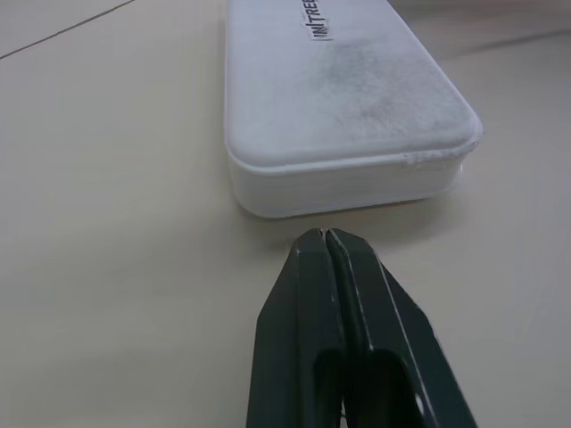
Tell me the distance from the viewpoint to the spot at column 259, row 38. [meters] 0.131 m
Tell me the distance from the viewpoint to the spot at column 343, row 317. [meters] 0.062 m
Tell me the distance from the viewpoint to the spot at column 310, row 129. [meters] 0.101 m
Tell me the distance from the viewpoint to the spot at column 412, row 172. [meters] 0.102 m
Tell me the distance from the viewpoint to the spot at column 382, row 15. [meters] 0.139 m
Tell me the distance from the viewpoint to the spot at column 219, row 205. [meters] 0.123 m
